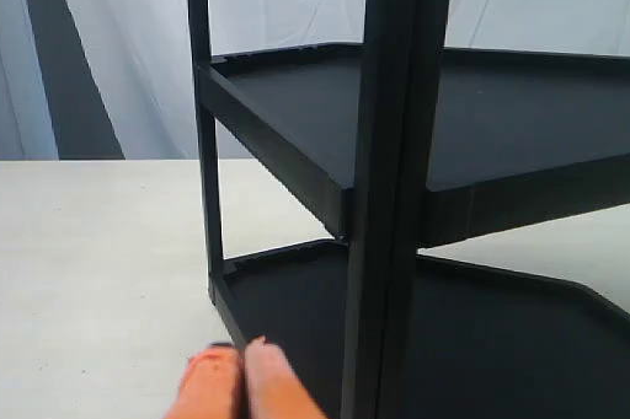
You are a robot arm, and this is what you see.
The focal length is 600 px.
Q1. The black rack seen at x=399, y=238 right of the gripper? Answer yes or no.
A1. Yes

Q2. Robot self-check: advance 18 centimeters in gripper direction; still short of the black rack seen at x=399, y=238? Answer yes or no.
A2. No

